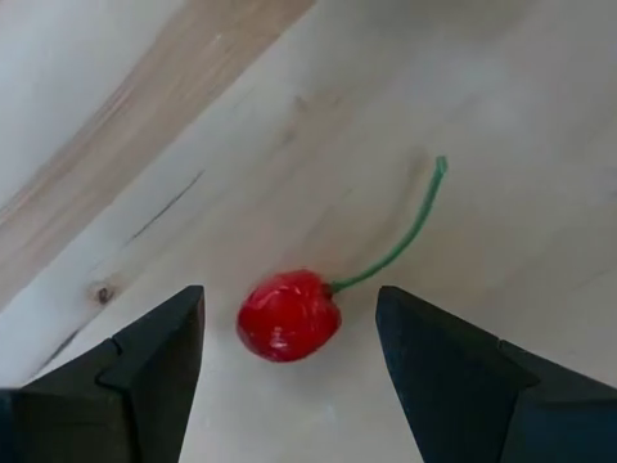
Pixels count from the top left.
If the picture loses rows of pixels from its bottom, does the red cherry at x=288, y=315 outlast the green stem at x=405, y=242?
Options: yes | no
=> no
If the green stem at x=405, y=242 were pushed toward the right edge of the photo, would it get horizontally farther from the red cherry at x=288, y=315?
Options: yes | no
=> yes
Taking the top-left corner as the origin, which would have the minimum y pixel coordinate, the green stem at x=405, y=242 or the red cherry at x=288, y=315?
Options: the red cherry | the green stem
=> the green stem
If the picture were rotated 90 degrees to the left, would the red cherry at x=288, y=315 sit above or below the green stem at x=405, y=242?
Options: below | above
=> below
